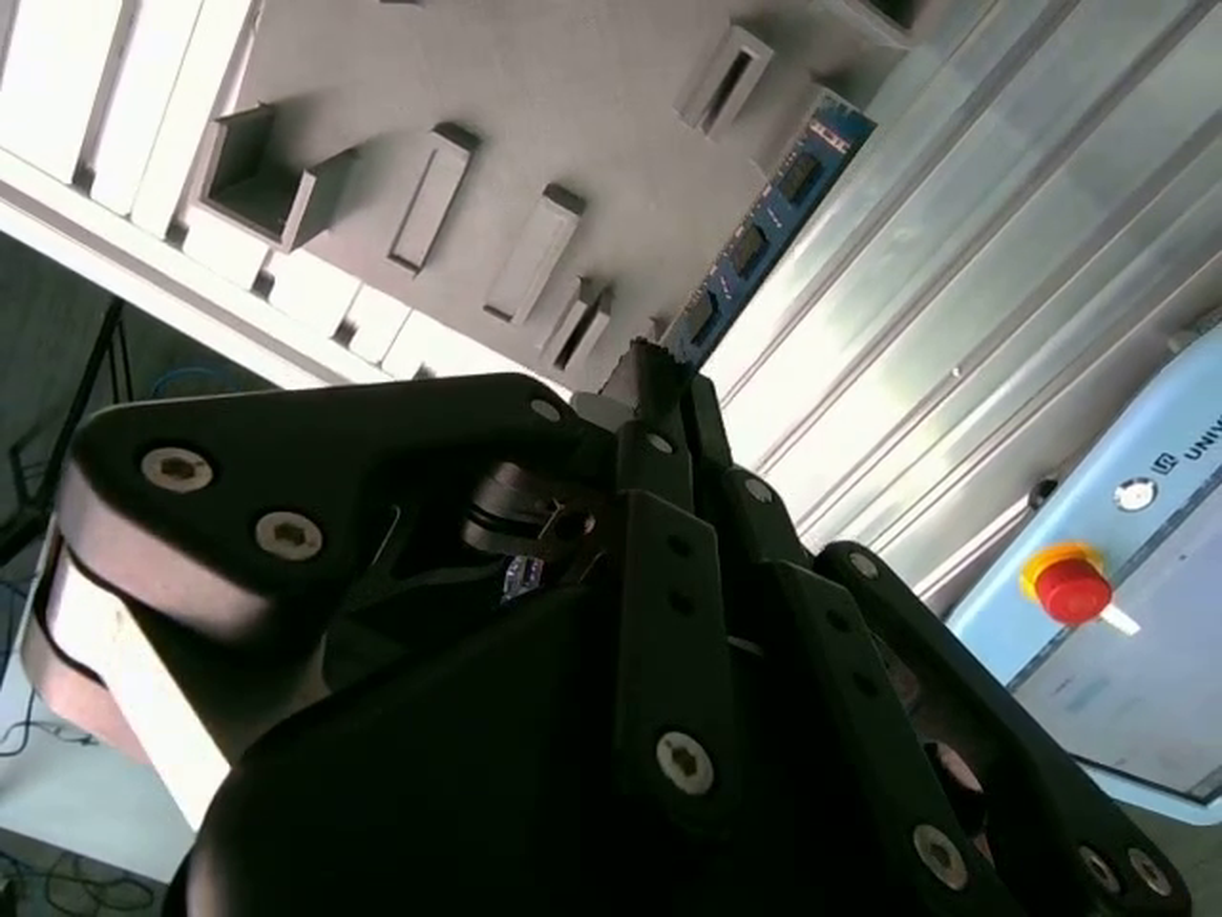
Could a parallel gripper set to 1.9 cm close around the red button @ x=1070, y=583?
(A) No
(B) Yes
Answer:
A
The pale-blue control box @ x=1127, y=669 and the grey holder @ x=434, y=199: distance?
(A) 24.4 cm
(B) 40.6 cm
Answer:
B
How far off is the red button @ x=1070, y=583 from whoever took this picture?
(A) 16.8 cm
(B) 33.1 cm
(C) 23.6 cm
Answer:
B
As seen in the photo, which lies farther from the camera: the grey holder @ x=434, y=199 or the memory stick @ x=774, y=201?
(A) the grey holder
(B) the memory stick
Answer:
A
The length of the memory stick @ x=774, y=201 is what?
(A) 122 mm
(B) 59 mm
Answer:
B
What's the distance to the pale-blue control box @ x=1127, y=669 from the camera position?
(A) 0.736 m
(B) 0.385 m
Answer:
B
